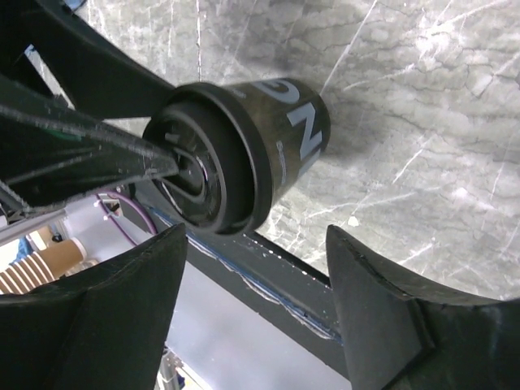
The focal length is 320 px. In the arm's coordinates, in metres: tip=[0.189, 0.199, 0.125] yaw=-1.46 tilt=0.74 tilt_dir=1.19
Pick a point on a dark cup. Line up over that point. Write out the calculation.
Dark cup: at (244, 140)
Where the gripper would land: (362, 153)
Gap right in the image ≈ -0.016 m
Gap up in the image ≈ 0.038 m
Image right, in the arm's axes = (cos(yaw), sin(yaw)) = (cos(-1.46), sin(-1.46)) = (0.111, -0.994)
Image up, in the arm's axes = (-sin(yaw), cos(yaw)) = (0.994, 0.111)
Move = gap right · image right + gap up · image up = -0.016 · (0.111, -0.994) + 0.038 · (0.994, 0.111) = (0.036, 0.020) m
Target = tip + move = (0.189, 0.199) + (0.036, 0.020) = (0.225, 0.219) m
Distance to move = √(0.036² + 0.020²) = 0.041 m
Lined up already (within 0.02 m)? 0.041 ≥ 0.02, so no
